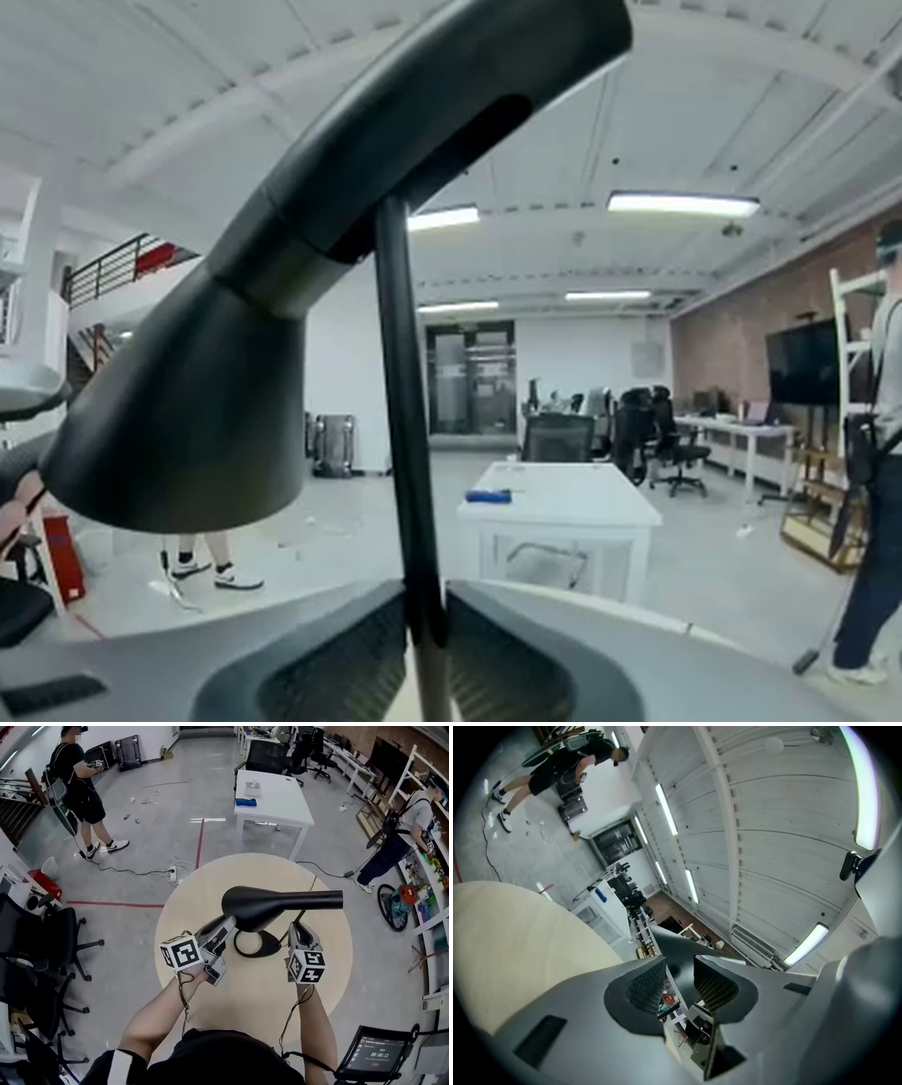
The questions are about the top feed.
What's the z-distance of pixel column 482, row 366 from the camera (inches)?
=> The camera is 194.0 in from pixel column 482, row 366.
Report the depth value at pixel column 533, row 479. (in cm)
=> The camera is 131.5 cm from pixel column 533, row 479.
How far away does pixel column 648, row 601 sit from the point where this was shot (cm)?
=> 142.7 cm, roughly.
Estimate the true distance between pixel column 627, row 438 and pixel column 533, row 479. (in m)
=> They're about 1.784 m apart.
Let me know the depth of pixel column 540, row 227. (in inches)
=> That's 130.3 in.
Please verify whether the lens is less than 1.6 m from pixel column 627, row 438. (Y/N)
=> N
